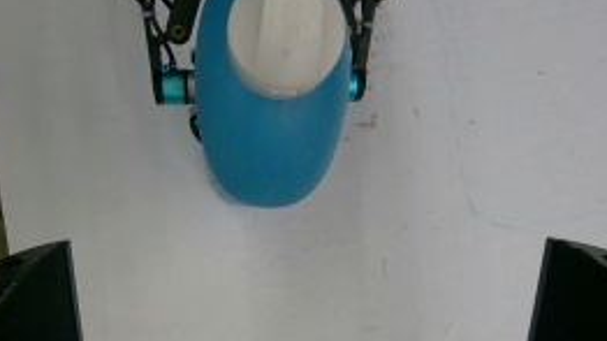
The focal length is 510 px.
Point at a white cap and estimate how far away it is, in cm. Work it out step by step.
Position in the image: (286, 26)
Endpoints: (233, 56), (337, 0)
Apparent span = √((337 - 233)² + (56 - 0)²) = 118 px
True span ≈ 3.2 cm
Distance from the camera = focal length · true span / apparent span = 510 · 3.2 / 118 = 13.8 cm
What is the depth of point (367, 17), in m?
0.21
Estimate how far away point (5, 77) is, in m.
0.32
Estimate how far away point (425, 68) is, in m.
0.34
